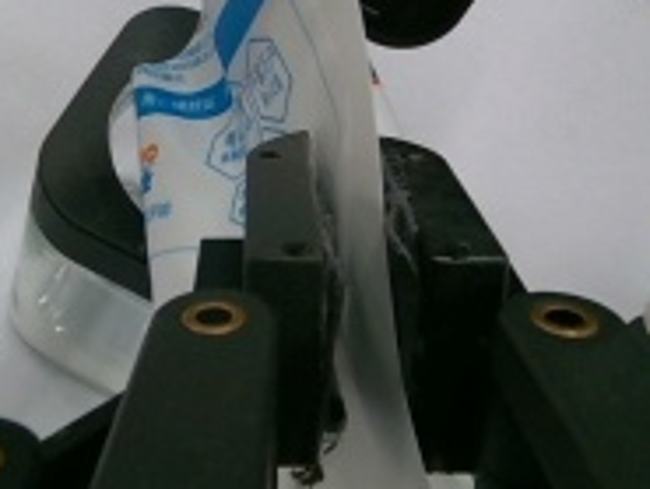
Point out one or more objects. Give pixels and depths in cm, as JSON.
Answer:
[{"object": "black container", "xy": [82, 191], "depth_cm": 15.3}]

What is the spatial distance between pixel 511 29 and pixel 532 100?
46 mm

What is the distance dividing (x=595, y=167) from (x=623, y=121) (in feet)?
0.144

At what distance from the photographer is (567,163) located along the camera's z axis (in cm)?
35.4

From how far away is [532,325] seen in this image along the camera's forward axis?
0.076 m

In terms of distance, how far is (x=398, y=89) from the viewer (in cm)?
33.2

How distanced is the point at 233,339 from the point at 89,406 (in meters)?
0.159

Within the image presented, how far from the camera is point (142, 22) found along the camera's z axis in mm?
182

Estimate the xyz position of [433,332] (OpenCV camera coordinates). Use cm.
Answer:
(1.1, 0.9, 8.3)

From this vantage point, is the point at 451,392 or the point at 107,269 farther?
the point at 107,269

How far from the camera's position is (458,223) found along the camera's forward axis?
88 millimetres

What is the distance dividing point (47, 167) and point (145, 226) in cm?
2.4

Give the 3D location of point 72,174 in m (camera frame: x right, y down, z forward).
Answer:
(-0.053, -0.015, 0.155)

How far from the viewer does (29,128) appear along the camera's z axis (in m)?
0.248

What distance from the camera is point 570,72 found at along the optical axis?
1.282ft

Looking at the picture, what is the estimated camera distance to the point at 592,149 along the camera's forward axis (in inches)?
14.44

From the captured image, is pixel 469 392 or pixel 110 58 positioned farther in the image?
pixel 110 58

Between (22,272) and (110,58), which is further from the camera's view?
(22,272)
